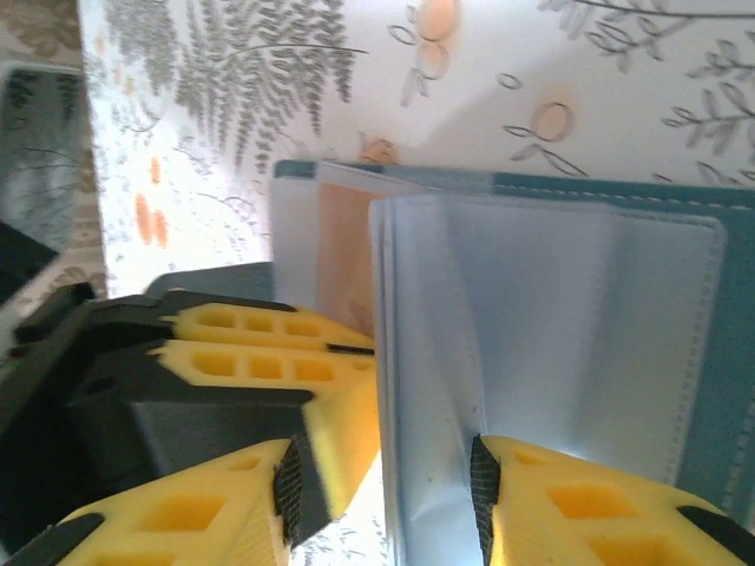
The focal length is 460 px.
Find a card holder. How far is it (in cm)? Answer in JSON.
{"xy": [544, 323], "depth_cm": 10.4}
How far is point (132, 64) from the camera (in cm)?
30.1
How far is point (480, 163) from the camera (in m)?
0.11
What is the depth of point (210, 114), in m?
0.22
